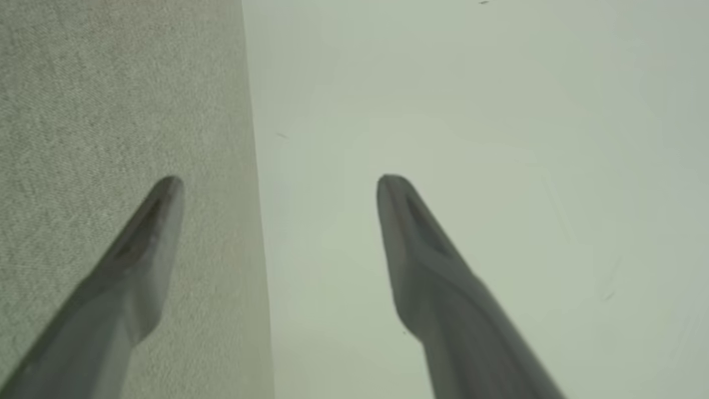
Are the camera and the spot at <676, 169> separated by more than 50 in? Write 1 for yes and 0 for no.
0
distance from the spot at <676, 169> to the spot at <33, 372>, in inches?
24.4 in.
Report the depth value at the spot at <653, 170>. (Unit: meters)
0.554 m.
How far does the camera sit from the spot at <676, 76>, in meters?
0.504 m.
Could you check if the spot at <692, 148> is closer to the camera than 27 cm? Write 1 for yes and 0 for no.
0
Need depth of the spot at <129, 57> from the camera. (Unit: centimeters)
19.4 cm.
